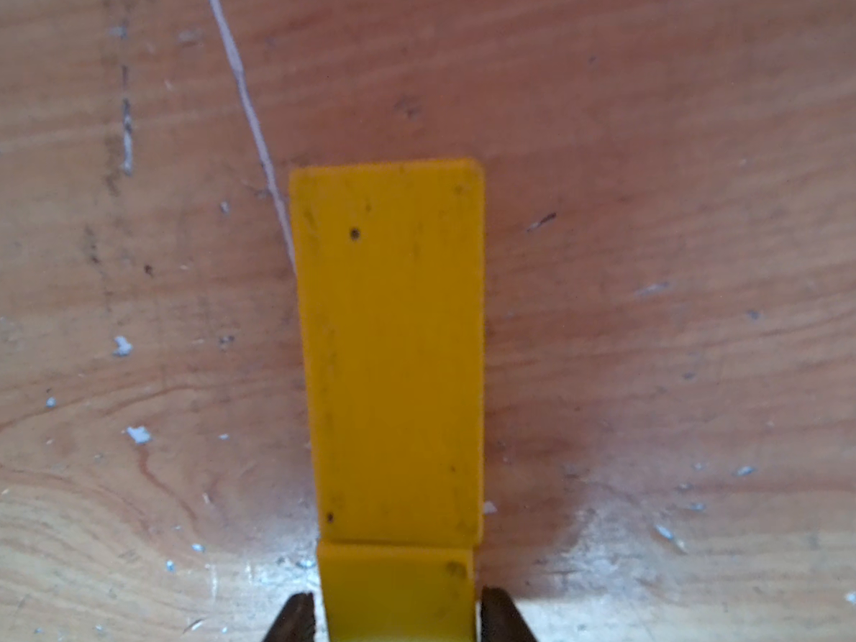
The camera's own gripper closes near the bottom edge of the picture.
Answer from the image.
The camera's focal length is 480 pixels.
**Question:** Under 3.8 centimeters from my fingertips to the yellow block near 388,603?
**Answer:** yep

